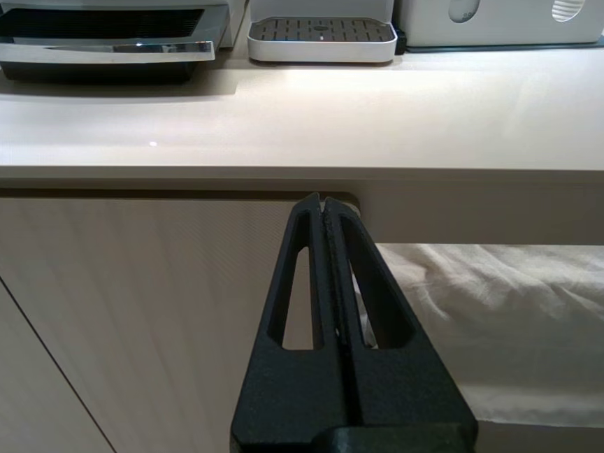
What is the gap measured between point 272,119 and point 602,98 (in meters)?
0.375

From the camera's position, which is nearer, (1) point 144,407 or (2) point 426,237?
(2) point 426,237

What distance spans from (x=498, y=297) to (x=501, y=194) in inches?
14.38

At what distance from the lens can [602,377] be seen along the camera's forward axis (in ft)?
2.565

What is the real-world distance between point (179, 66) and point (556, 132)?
413 millimetres

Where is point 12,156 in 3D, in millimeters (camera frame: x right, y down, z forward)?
(-275, -66, 419)

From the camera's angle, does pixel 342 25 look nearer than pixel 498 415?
Yes

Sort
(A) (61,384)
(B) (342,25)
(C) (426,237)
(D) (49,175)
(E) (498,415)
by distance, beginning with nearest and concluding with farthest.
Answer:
(D) (49,175) < (C) (426,237) < (B) (342,25) < (A) (61,384) < (E) (498,415)

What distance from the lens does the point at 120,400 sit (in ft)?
2.350

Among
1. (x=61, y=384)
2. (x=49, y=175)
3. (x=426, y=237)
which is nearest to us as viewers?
(x=49, y=175)

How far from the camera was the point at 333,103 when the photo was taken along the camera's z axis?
50.4 centimetres

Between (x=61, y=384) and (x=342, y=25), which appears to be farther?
(x=61, y=384)

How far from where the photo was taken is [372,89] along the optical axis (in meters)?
0.532

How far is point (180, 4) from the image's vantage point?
0.564m

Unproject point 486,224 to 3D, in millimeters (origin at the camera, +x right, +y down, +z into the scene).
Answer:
(187, -2, 468)

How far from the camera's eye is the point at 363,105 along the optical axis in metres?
0.503

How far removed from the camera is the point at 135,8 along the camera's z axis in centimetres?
56.2

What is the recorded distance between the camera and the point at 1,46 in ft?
1.541

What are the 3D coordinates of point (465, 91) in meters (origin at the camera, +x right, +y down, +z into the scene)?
(0.188, -0.155, 0.533)

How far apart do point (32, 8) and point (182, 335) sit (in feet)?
1.505

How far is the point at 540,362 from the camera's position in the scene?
78.1 centimetres

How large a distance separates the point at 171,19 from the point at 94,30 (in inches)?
3.50

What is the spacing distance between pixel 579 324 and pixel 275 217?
59.2cm
